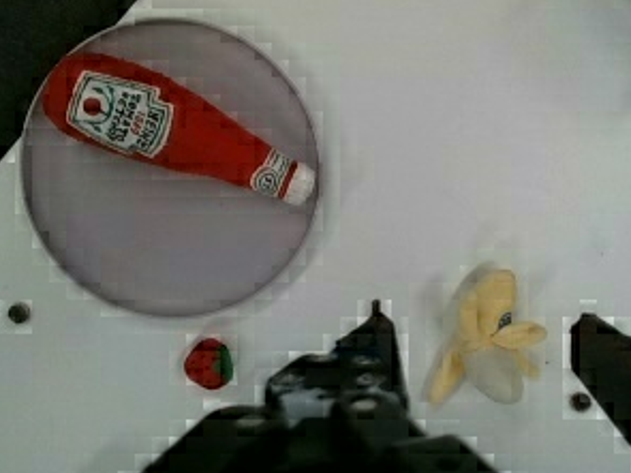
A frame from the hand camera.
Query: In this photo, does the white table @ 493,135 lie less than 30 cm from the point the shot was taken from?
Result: No.
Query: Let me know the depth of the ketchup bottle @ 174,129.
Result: It's roughly 49.9 cm from the lens.
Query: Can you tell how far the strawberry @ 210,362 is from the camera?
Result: Roughly 55.2 cm from the viewpoint.
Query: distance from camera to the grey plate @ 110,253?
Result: Somewhere near 57.2 cm.
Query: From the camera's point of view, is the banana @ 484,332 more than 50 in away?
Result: No.
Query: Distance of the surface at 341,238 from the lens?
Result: 56.1 cm or so.
